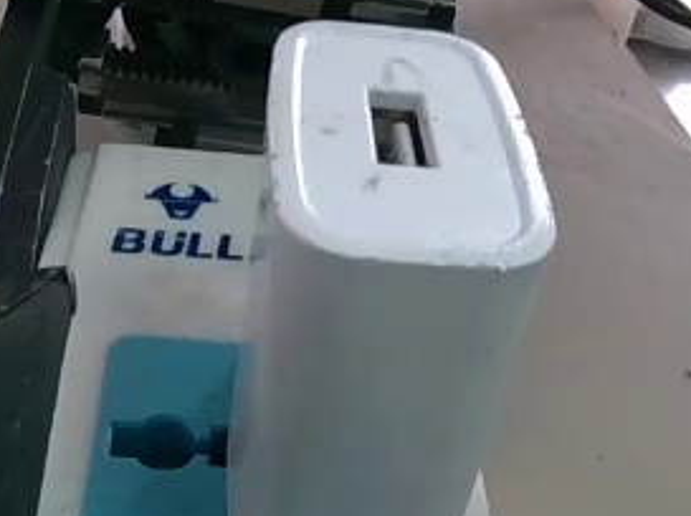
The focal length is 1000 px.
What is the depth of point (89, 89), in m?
0.204
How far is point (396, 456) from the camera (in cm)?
9.6
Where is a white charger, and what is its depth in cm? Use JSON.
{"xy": [380, 304], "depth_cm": 8.5}
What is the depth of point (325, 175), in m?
0.090
